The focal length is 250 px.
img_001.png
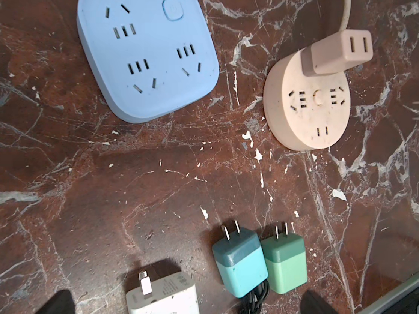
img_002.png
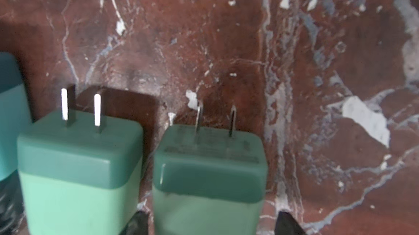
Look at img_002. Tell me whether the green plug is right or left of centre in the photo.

Left

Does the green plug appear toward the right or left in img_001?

Right

